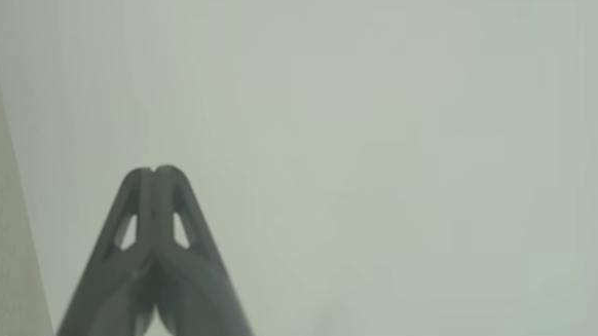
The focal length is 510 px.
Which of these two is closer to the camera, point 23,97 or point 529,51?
point 23,97

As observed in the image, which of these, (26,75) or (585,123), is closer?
(26,75)

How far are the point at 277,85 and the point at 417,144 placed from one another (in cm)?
23.2

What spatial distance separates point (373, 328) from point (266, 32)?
65.7 cm

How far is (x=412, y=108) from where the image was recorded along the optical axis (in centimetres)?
74.4

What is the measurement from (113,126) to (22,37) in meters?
0.170

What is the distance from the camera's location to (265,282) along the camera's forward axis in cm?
92.4

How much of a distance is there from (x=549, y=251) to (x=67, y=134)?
80.8 centimetres

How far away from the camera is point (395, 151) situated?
78.6cm

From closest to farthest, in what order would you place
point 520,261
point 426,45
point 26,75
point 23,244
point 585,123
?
point 23,244, point 26,75, point 426,45, point 585,123, point 520,261

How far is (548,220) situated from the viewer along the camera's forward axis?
0.934 m

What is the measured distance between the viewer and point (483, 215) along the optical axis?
0.905 meters

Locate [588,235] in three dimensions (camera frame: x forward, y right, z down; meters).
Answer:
(0.945, 0.458, 0.109)

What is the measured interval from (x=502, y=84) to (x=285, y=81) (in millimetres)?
291

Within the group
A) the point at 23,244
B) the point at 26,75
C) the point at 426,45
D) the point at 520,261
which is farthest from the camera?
the point at 520,261

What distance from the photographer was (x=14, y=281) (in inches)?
15.06

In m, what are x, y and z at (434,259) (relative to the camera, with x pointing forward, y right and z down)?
(0.953, 0.224, 0.157)

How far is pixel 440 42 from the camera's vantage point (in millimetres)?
687

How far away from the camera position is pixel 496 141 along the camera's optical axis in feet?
2.655

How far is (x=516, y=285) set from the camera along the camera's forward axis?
0.968 metres

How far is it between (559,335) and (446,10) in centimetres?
68.1

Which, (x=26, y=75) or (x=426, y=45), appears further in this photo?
(x=426, y=45)

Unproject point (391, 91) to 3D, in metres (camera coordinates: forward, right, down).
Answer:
(0.720, 0.119, -0.102)
